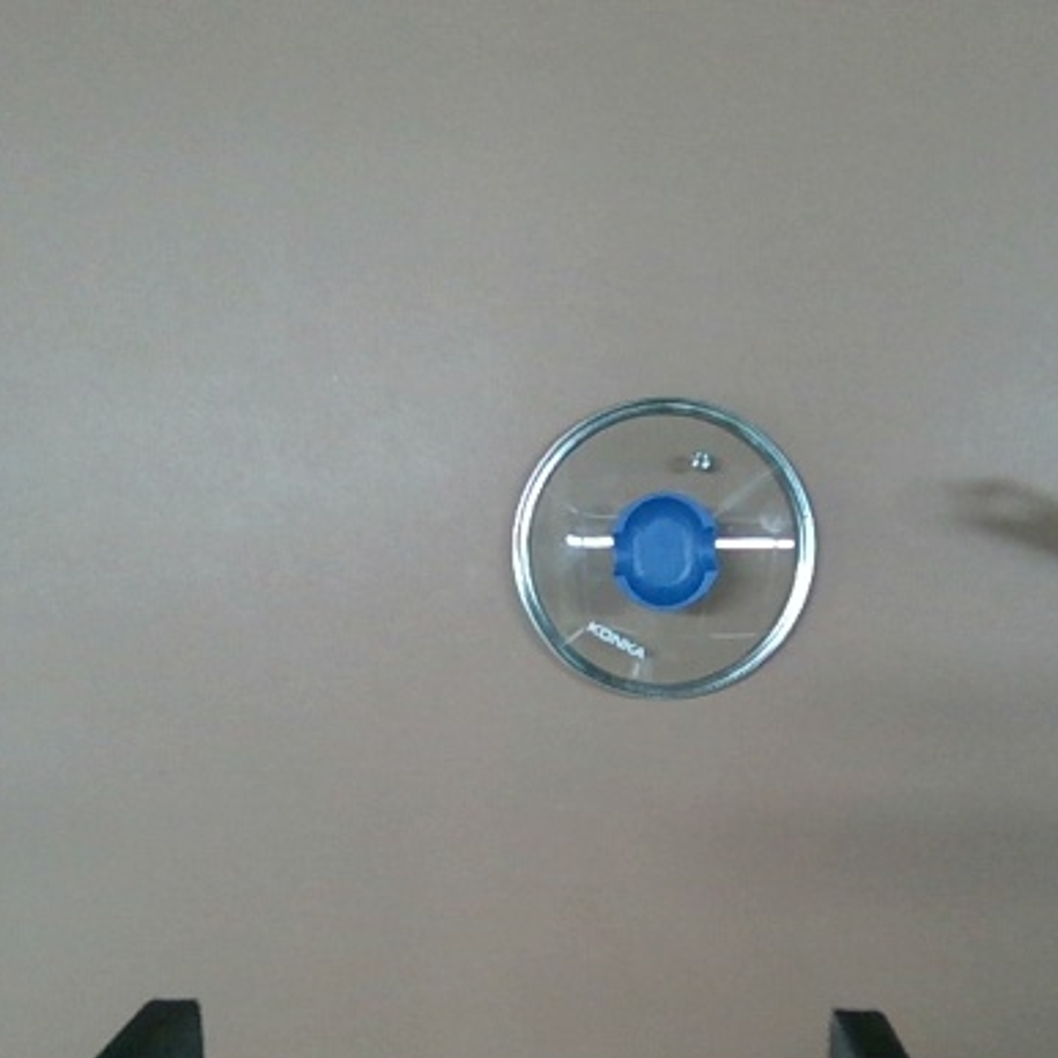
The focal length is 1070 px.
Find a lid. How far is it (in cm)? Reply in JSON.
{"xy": [664, 522], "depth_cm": 56.1}
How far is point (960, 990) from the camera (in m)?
0.640
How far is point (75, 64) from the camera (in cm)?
60.3
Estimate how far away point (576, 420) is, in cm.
61.3
